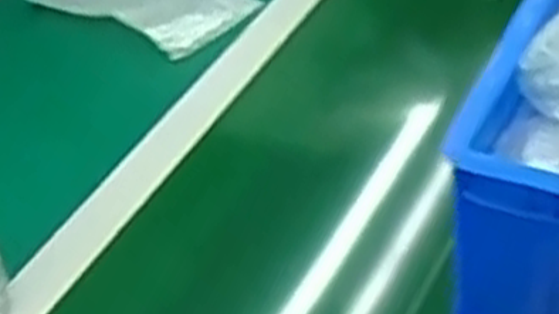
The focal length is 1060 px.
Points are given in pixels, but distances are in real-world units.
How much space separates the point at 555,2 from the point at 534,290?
0.20 metres

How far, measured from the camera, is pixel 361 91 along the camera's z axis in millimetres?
1572

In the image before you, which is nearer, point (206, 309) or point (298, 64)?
point (298, 64)

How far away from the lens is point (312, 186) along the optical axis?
1.71m

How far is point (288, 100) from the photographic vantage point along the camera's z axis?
163.6cm

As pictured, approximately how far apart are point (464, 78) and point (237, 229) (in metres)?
0.52

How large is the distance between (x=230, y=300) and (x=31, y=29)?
88.3 centimetres

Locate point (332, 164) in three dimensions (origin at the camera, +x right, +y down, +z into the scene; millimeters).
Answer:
(84, 11, 1677)

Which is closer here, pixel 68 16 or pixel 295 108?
pixel 68 16

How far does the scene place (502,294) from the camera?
648 millimetres

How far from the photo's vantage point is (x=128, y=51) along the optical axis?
1001mm

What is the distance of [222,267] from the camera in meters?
1.83

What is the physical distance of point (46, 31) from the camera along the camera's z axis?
1066 mm

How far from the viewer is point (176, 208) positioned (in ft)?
5.90

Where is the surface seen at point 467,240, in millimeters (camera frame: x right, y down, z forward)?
(112, 50, 633)

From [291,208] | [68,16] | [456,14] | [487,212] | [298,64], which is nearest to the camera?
[487,212]

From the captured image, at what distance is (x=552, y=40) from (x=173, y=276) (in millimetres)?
1310

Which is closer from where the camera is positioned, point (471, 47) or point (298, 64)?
point (471, 47)

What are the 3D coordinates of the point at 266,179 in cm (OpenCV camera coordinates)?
(-2.2, 3.7, 173.2)

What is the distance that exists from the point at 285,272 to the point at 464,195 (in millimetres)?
1230

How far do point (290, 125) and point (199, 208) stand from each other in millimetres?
239

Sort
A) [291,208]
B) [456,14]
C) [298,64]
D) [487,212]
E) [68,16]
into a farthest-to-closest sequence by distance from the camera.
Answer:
[291,208], [298,64], [456,14], [68,16], [487,212]

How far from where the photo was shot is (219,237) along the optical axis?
1.80 m
